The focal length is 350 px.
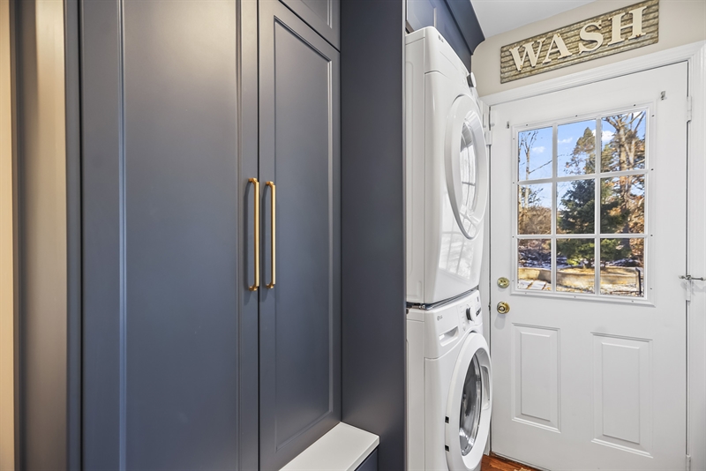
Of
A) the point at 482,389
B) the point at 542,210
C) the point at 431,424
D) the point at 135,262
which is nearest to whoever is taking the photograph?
the point at 135,262

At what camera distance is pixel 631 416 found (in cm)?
168

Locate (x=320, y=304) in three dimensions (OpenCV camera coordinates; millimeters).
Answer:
(-107, 230, 1155)

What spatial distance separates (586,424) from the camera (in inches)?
70.1

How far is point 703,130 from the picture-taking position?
4.96 ft

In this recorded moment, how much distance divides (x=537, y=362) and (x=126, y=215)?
2036mm

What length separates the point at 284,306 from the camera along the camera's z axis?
100 centimetres

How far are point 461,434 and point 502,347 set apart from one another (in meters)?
0.75

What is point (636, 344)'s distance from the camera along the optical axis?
1.68 m

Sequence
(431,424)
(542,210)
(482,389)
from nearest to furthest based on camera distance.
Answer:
1. (431,424)
2. (482,389)
3. (542,210)

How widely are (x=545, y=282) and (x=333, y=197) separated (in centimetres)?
137

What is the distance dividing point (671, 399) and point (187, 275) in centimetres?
211

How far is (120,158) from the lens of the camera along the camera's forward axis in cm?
64

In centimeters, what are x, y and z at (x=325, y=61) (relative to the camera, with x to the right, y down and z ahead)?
(-10, -60, 119)

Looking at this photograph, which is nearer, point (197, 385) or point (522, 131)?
point (197, 385)

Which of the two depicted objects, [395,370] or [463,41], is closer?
[395,370]

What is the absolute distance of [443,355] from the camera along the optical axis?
1157 millimetres

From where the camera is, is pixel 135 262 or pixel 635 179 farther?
pixel 635 179

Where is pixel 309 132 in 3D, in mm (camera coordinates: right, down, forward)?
(-139, -328, 1110)

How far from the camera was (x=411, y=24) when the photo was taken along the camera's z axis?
125cm

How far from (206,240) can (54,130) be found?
0.33 metres

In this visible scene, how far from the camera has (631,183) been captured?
5.53ft

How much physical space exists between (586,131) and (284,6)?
5.30ft
